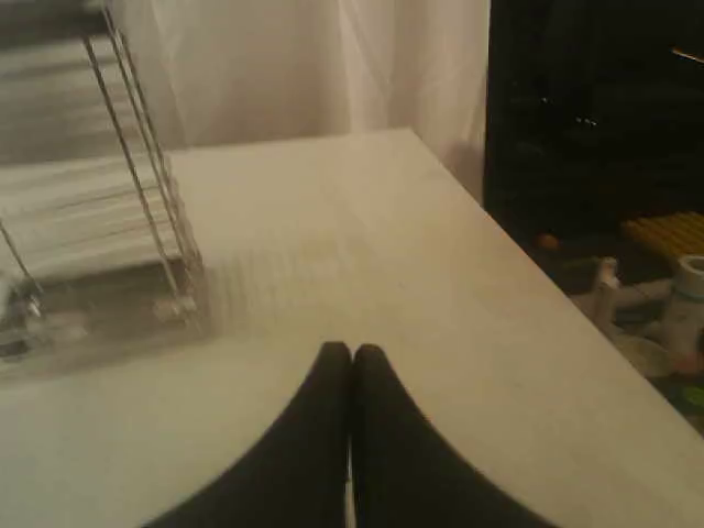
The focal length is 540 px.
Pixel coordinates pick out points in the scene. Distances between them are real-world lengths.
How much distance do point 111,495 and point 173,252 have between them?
0.250m

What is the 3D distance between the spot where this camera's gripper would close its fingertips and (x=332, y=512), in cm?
5.7

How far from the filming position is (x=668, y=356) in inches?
16.20

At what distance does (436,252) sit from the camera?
49.4 centimetres

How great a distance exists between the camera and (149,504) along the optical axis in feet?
1.005

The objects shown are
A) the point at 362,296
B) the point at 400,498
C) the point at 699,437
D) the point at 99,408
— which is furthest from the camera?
the point at 362,296

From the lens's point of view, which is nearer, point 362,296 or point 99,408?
point 99,408

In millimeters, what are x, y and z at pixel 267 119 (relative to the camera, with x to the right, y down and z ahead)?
(-117, -172, 763)

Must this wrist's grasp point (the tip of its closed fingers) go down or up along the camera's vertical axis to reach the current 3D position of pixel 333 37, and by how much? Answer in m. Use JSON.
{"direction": "up", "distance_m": 0.307}

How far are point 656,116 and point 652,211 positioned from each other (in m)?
0.213

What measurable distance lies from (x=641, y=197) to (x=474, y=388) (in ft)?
3.007

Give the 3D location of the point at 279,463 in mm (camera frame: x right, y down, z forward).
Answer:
(-9, 30, 73)

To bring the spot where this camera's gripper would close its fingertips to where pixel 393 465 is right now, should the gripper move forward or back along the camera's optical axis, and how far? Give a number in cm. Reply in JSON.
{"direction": "back", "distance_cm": 4.6}

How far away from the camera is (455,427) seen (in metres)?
0.330

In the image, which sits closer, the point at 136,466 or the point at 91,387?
the point at 136,466

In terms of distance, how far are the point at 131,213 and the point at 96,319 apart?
0.197 m

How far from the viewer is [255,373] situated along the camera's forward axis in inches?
15.13

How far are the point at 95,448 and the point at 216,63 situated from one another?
52.4 cm

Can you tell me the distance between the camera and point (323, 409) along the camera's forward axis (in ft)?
0.288

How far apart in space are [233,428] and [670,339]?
13.22 inches

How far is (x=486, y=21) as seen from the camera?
74.5 centimetres

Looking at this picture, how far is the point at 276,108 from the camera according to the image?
2.486ft

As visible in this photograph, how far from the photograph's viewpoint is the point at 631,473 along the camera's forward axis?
0.294 metres

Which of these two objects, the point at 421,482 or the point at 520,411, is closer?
the point at 421,482

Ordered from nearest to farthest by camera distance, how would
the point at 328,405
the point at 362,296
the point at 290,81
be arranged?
the point at 328,405 < the point at 362,296 < the point at 290,81

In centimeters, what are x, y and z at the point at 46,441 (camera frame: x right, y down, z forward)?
(-19.5, 12.8, 35.2)

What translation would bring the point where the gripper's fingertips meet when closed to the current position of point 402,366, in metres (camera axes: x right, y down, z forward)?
(0.034, 0.053, 0.257)
